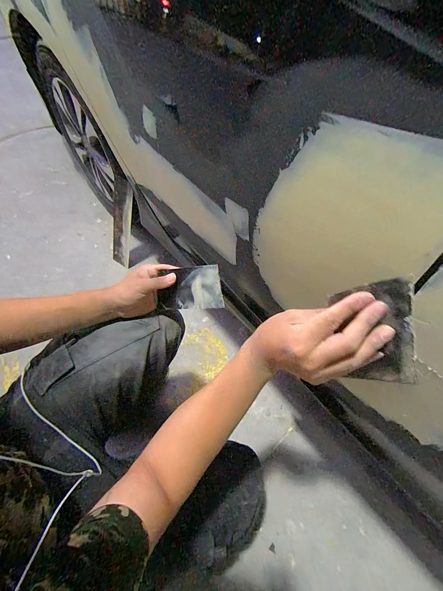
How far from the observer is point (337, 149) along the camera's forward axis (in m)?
0.259

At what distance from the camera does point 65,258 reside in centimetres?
110.8

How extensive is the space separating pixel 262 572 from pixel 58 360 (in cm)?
68.6

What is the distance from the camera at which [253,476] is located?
539 millimetres

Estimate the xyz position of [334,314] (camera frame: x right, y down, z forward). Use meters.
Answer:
(0.116, 0.019, 0.270)

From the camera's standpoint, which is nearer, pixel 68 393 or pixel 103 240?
pixel 68 393

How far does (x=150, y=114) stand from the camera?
1.575 feet

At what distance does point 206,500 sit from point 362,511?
18.15 inches

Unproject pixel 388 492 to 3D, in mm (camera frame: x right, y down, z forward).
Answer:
(415, 489, 654)

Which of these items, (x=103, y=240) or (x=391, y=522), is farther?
(x=103, y=240)

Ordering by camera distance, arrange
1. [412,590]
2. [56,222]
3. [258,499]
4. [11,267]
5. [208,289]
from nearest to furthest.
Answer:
[208,289]
[258,499]
[412,590]
[11,267]
[56,222]

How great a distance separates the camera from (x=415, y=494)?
623mm

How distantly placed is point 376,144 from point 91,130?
958mm

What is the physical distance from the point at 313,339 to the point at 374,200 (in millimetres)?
156

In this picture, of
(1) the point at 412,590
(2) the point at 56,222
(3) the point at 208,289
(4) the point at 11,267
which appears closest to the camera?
(3) the point at 208,289

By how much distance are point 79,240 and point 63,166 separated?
0.498 m

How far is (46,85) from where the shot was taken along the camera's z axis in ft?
3.055

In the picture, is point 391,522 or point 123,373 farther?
point 391,522

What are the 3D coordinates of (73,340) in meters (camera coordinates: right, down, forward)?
(-0.263, 0.079, 0.465)

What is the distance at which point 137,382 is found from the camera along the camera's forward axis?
47.5 cm

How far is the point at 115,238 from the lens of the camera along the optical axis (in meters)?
1.028

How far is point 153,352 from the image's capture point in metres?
0.474

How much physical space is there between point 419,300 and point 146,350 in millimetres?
395
